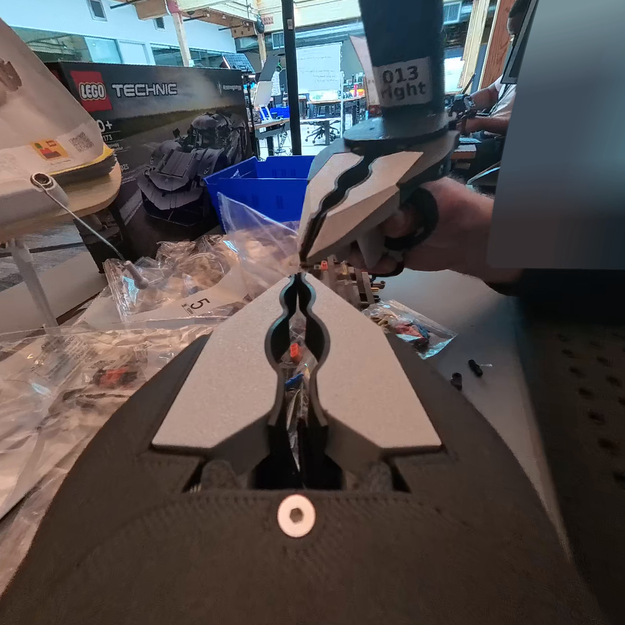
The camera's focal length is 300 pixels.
Depth to the spot at pixel [304, 417], please. -> approx. 22.2 cm
Depth-wise, which is further back, the spot at pixel [417, 290] or the spot at pixel [21, 33]? -> the spot at pixel [21, 33]
Is the camera more than 30 cm away from the spot at pixel [578, 473]? (yes/no) -> no
In three-dimensional space, how far apart are the spot at pixel [12, 84] and the spot at pixel [244, 338]? -> approx. 28.6 cm
What distance is the spot at pixel [242, 131] from the camera at? -> approx. 63.6 cm
